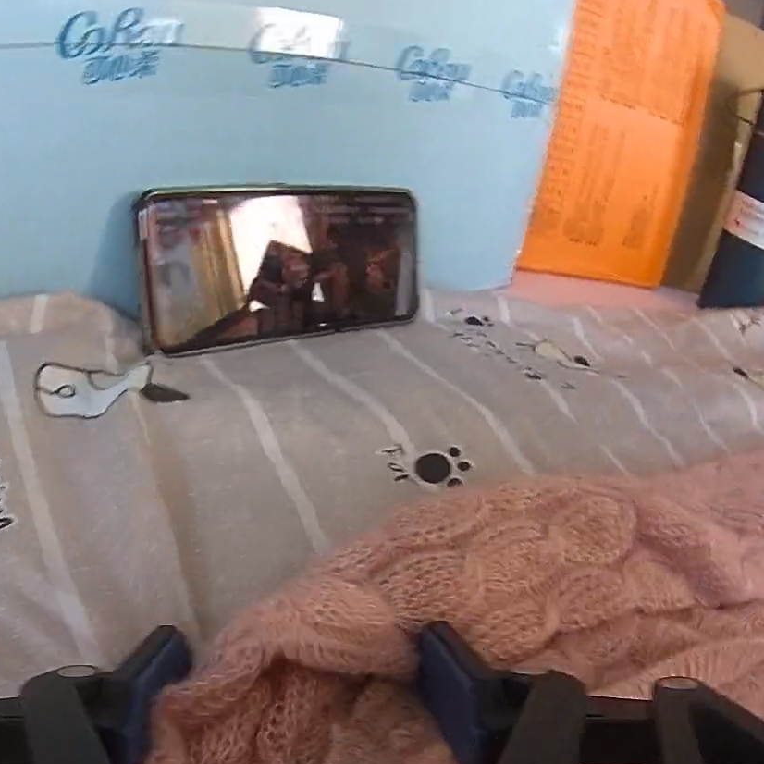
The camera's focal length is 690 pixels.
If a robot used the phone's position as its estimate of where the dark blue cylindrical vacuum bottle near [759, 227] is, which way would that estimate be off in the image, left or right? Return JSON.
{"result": "left"}

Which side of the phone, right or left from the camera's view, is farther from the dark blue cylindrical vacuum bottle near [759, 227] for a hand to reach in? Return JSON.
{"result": "left"}

